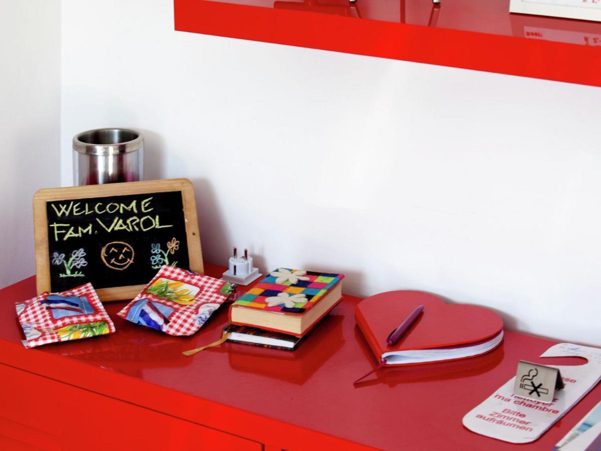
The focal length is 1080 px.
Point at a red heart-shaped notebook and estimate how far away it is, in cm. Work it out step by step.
Location: (427, 328)
Edges: (357, 322), (502, 335)
Size in the image = √((502 - 357)² + (335 - 322)²) = 146 px
True size ≈ 21.5 cm
Distance = focal length × true size / size in the image = 1080 × 21.5 / 146 = 159.0 cm
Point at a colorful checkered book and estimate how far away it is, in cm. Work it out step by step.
Location: (288, 301)
Edges: (229, 315), (341, 286)
Size in the image = √((341 - 229)² + (315 - 286)²) = 116 px
True size ≈ 17.3 cm
Distance = focal length × true size / size in the image = 1080 × 17.3 / 116 = 161.1 cm
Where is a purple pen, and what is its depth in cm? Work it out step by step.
Location: (403, 326)
Edges: (387, 344), (422, 305)
Size in the image = √((422 - 387)² + (344 - 305)²) = 52 px
True size ≈ 7.5 cm
Distance = focal length × true size / size in the image = 1080 × 7.5 / 52 = 155.8 cm
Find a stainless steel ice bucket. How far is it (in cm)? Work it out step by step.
Location: (108, 156)
Edges: (73, 160), (143, 151)
Size in the image = √((143 - 73)² + (160 - 151)²) = 71 px
True size ≈ 11.6 cm
Distance = focal length × true size / size in the image = 1080 × 11.6 / 71 = 176.5 cm
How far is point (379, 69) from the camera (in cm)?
166.3
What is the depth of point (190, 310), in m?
1.649
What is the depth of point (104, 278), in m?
1.719
